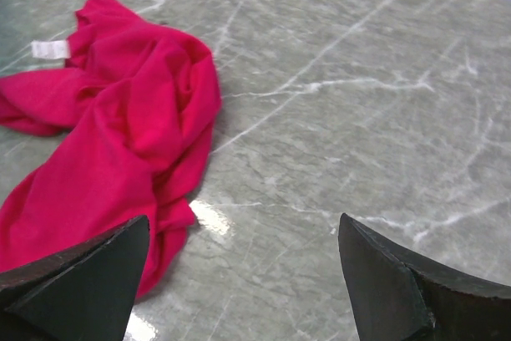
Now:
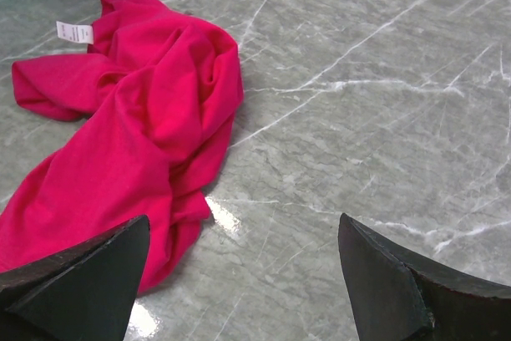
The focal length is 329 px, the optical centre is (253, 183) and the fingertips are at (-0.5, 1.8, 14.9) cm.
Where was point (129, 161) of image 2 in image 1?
[111, 173]
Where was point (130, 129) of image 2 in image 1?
[111, 141]
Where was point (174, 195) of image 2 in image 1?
[158, 204]
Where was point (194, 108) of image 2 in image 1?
[174, 117]
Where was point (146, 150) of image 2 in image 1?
[128, 162]
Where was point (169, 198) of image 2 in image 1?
[154, 207]
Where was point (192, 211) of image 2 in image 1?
[177, 218]
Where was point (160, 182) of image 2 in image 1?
[144, 191]
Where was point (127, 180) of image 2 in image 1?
[111, 192]
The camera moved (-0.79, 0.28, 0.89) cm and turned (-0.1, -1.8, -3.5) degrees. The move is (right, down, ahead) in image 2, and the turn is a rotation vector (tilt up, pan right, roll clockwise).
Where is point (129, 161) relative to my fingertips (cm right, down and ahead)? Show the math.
Match in image 1: (111, 173)
Lens distortion: small
Without the rotation = (111, 173) rotated by (0.1, 1.8, 3.5) degrees = (124, 164)
Disparity in x = 124 - 129 = -5 px, too small to triangulate
Depth by eye: about 31.6 cm
Right of the camera = (x - centre x) * depth / focal length = (129 - 253) * 31.6 / 329 = -11.9 cm
Down from the camera = (y - centre y) * depth / focal length = (161 - 183) * 31.6 / 329 = -2.1 cm
From the fingertips = (right, down, depth) - fingertips = (-11.9, -2.1, 31.6) - (-0.5, 1.8, 14.9) = (-11.4, -3.9, 16.7) cm
Between the fingers? no
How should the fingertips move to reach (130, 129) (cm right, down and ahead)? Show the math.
Match in image 1: (111, 141)
Lens distortion: small
Without the rotation = (111, 141) rotated by (0.1, 1.8, 3.5) degrees = (126, 133)
Disparity in x = 126 - 130 = -4 px, too small to triangulate
Depth by eye: about 30.8 cm
Right of the camera = (x - centre x) * depth / focal length = (130 - 253) * 30.8 / 329 = -11.5 cm
Down from the camera = (y - centre y) * depth / focal length = (129 - 183) * 30.8 / 329 = -5.1 cm
From the fingertips = (right, down, depth) - fingertips = (-11.5, -5.1, 30.8) - (-0.5, 1.8, 14.9) = (-11.0, -6.9, 15.9) cm
Between the fingers? no
